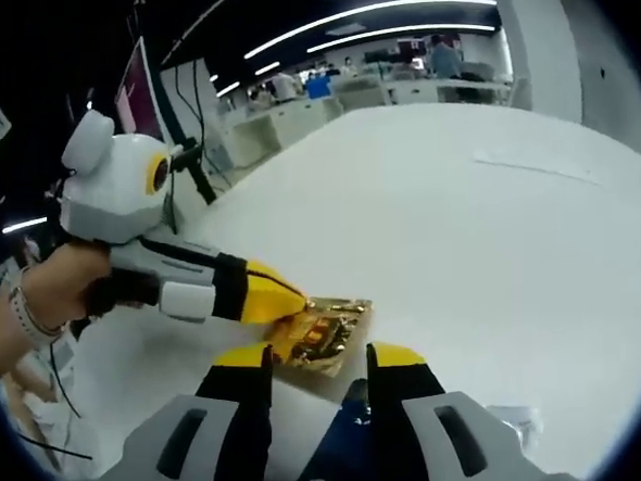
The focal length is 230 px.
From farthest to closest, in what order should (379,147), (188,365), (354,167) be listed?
(379,147) → (354,167) → (188,365)

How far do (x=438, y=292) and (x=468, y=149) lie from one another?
0.967ft

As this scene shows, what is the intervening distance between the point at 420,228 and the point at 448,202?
53 millimetres

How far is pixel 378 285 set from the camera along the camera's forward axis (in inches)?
6.40

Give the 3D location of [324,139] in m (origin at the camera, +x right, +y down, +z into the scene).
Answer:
(0.009, -0.256, 0.546)

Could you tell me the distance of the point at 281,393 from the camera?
117 millimetres

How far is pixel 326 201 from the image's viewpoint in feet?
0.928

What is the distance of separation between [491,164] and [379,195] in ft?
0.599

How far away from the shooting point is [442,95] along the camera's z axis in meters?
1.614

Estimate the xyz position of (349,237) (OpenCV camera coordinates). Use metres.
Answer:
(0.027, -0.003, 0.216)

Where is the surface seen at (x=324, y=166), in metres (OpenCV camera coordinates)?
(0.006, -0.127, 0.383)

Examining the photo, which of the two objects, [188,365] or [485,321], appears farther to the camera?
[188,365]

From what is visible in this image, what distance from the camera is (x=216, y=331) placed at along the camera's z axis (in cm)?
16.9

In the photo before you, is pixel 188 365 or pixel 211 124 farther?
pixel 211 124

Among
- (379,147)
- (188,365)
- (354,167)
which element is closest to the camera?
(188,365)

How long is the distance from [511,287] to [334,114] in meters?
2.350

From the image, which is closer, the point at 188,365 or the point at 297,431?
the point at 297,431

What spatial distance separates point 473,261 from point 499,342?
0.228 feet

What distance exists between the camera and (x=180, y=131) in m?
0.446

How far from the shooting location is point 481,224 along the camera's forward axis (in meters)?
0.173

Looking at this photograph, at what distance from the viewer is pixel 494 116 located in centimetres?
43.5

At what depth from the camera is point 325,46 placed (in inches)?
141.86

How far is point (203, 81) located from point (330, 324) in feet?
15.779
